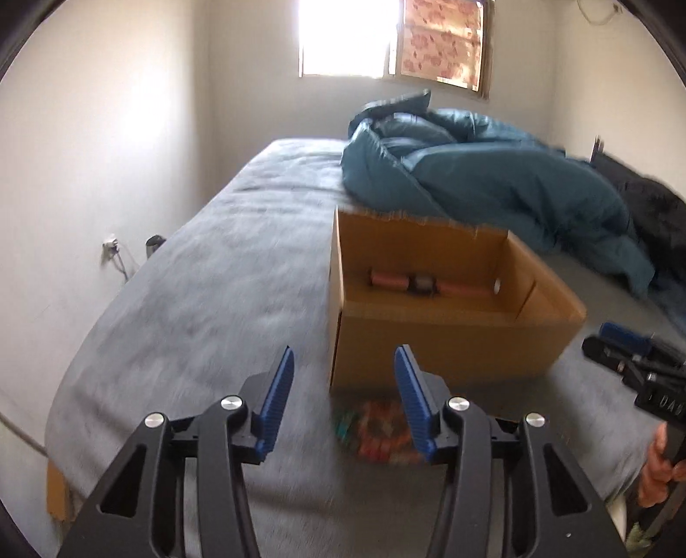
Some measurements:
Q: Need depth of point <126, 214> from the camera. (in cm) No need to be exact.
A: 94 centimeters.
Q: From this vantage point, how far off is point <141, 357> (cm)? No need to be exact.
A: 25 centimeters.
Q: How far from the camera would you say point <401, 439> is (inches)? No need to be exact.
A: 8 inches.
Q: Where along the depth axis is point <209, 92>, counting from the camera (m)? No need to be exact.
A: 1.42 meters.
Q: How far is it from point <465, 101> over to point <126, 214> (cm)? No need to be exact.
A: 226 centimeters.
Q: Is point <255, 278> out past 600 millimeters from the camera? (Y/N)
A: N.
